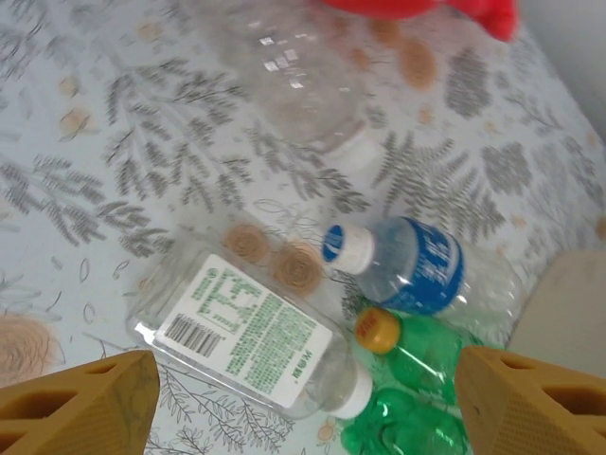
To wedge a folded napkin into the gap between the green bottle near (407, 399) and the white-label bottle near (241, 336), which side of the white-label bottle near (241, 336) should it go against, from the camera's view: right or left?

right

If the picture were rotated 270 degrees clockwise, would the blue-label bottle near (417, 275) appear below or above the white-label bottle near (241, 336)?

above

